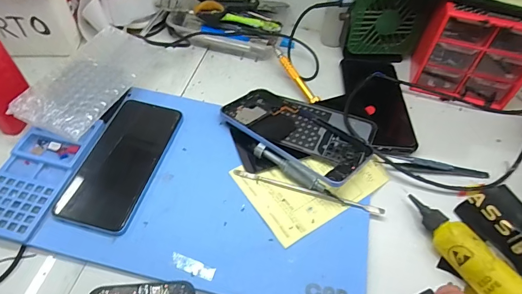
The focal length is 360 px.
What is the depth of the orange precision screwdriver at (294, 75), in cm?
47.5
